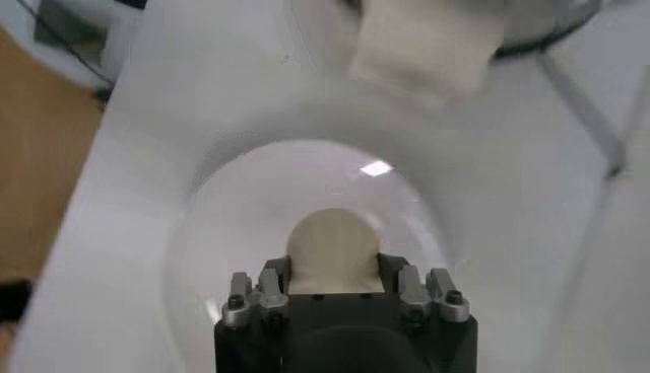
- closer to viewer the plate @ x=223, y=233 vs the point at x=17, y=99: the plate @ x=223, y=233
- depth of the point at x=261, y=134: 0.379 m
- depth of the point at x=52, y=107: 1.025 m
- measured depth of the point at x=436, y=163: 0.402 m
- which nearer the point at x=309, y=50 vs the point at x=4, y=211: the point at x=309, y=50
